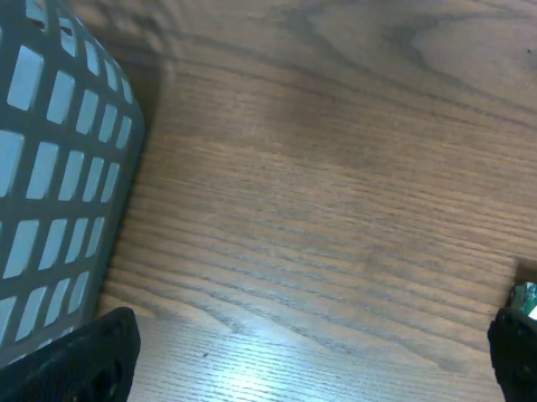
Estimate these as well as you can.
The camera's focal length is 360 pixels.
**Question:** Along the tool's pointing axis, how far past the tip is the basket @ (27,168)?
**Answer:** 7.4 centimetres

**Question:** In the image seen by the wrist camera, must the arm shift upward or downward to aim at the basket @ (27,168)?
**Answer:** up

**Question:** so is the basket @ (27,168) left of the tool tip or what
(yes/no)
**Answer:** yes

